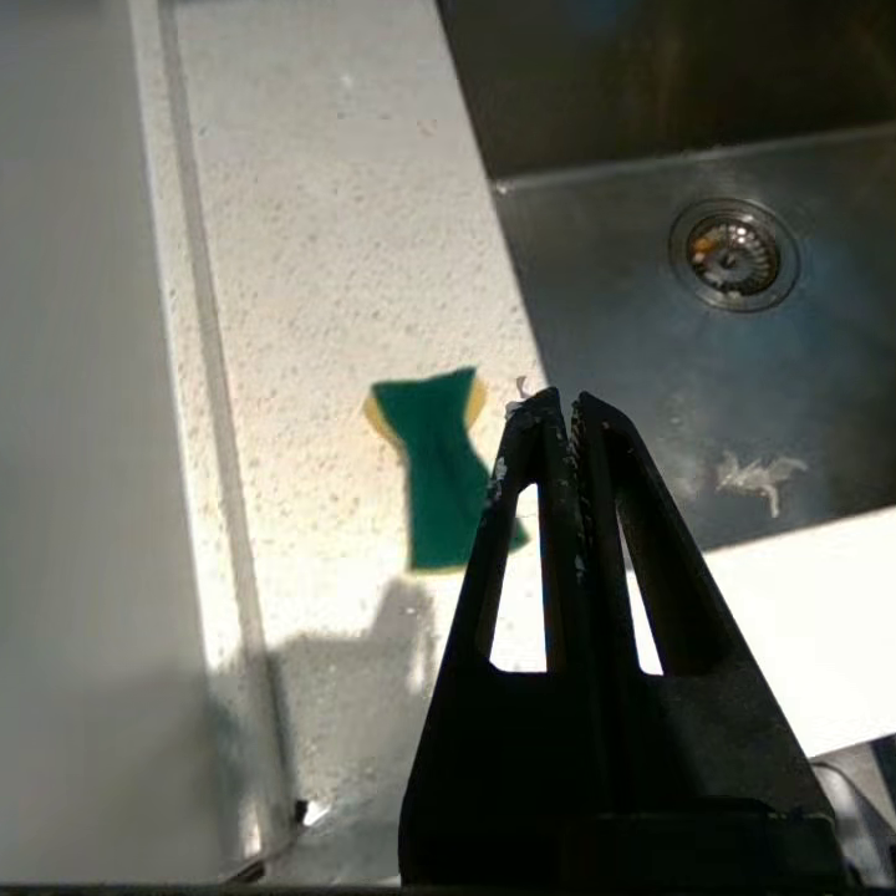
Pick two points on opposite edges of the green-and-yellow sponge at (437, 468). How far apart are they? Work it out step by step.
True size ≈ 9.5 cm
Edge pixels: (421, 379), (457, 576)
Size in pixels = sqrt((457 - 421)^2 + (576 - 379)^2) = 200 px
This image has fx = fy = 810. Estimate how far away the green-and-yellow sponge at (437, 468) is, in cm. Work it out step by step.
Distance = focal length * true size / size in pixels = 810 * 9.5 / 200 = 38.5 cm
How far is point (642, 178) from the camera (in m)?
0.73
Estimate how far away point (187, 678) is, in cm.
28.8
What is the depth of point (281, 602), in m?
0.36
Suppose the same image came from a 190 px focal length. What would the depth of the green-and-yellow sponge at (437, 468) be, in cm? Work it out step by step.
Distance = focal length * true size / size in pixels = 190 * 9.5 / 200 = 9.0 cm
